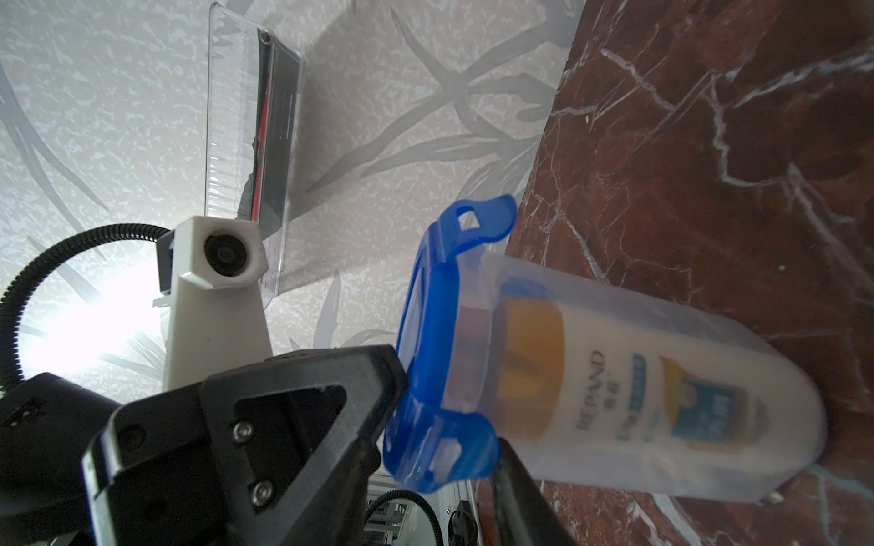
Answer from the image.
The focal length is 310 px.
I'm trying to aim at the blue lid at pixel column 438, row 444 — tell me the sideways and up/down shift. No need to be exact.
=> right by 0 cm, up by 1 cm
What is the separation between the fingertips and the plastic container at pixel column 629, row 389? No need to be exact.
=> 6 cm
